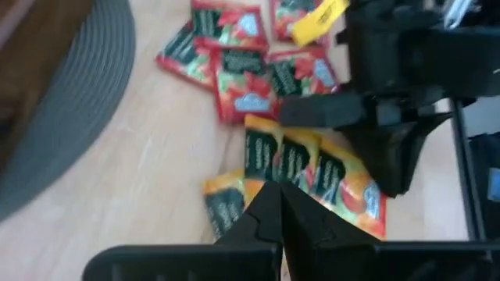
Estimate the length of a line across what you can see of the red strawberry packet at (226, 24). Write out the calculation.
Physical span ~ 7.2 cm
Opposite edges: (193, 22), (263, 28)
Apparent span = sqrt((263 - 193)**2 + (28 - 22)**2) = 70 px
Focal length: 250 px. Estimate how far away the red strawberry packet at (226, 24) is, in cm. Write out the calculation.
Distance from the camera = focal length * physical span / apparent span = 250 * 7.2 / 70 = 25.7 cm
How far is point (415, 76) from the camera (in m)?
0.169
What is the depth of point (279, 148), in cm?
21.1
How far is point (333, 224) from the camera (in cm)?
6.7
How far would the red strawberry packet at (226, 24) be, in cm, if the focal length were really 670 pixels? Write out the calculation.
Distance from the camera = focal length * physical span / apparent span = 670 * 7.2 / 70 = 68.9 cm
